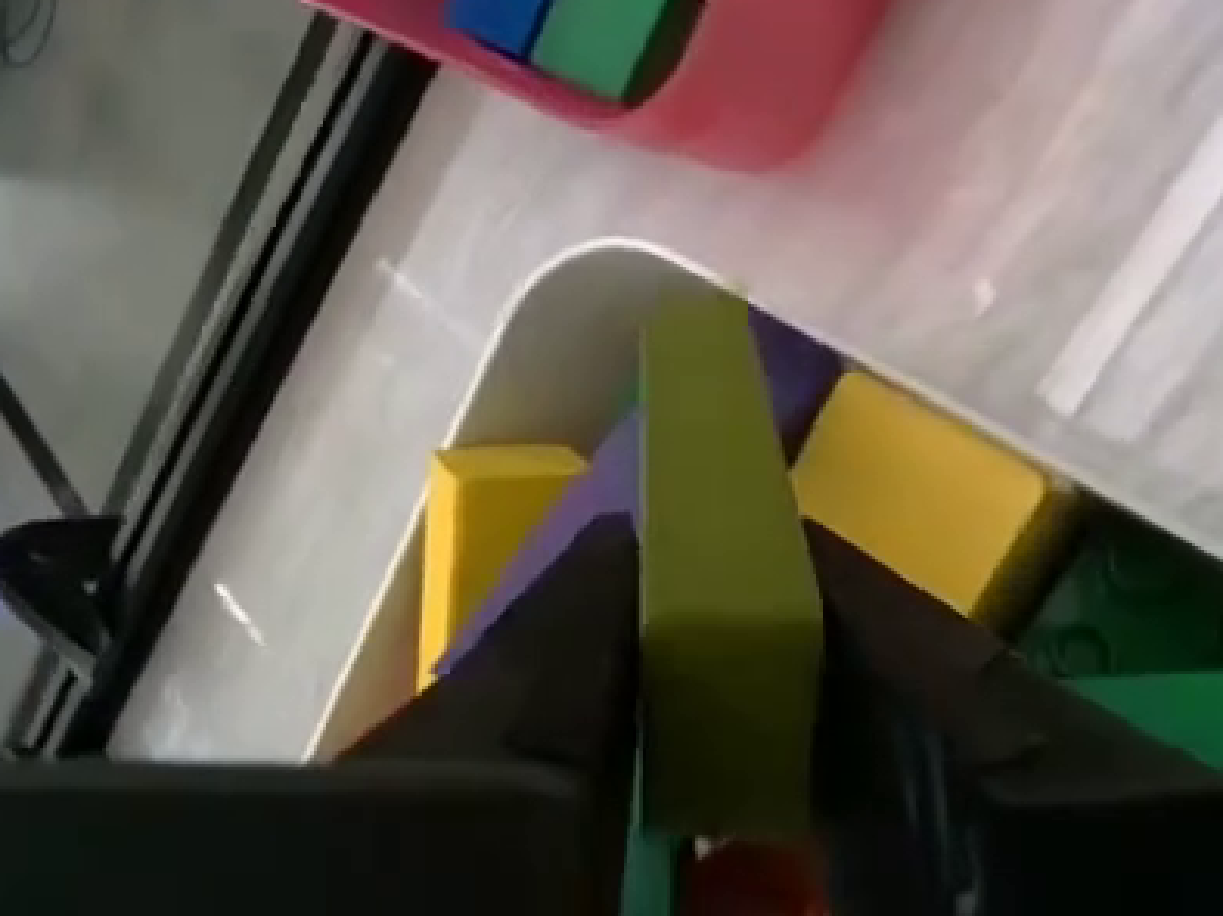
Carrying the white bin near (566, 290) to the red bin near (808, 63) means a horizontal move to the right in the frame.
the long green block near (715, 498) is the destination; in depth from the camera, the red bin near (808, 63) goes closer
Pushing the white bin near (566, 290) to the long green block near (715, 498) moves it, in depth from the camera, closer
